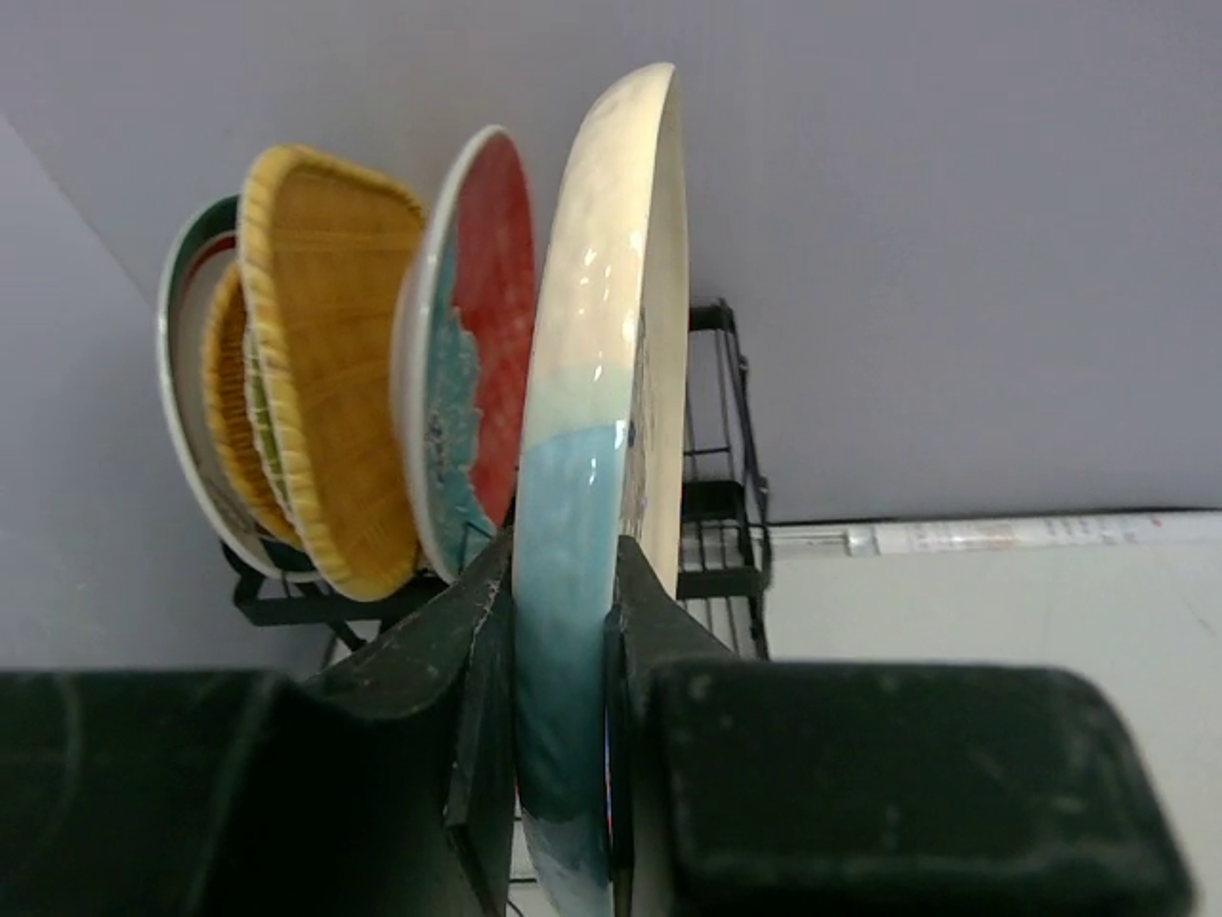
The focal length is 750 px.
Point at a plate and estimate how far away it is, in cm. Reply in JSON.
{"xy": [464, 319], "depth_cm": 37.1}
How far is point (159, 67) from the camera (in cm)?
36.5
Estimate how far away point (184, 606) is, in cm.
49.3
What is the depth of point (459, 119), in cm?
38.6
